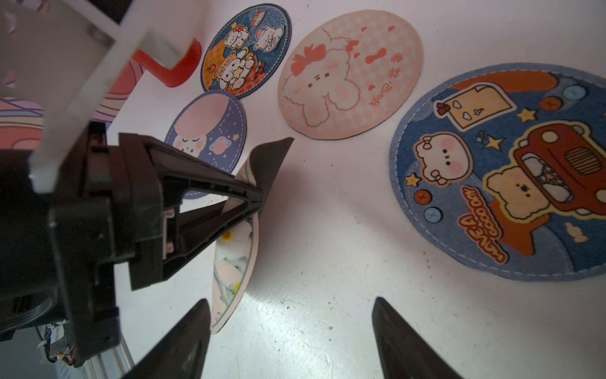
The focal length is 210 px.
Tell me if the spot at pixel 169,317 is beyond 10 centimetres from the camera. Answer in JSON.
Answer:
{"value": true}
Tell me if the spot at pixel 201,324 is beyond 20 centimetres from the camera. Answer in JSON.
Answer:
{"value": false}
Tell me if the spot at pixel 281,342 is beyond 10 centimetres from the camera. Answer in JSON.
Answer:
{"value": true}
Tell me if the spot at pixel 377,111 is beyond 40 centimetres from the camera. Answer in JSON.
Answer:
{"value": false}
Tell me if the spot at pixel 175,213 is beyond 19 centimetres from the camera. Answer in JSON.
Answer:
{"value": false}
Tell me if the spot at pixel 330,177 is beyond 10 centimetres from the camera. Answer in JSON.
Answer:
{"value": true}
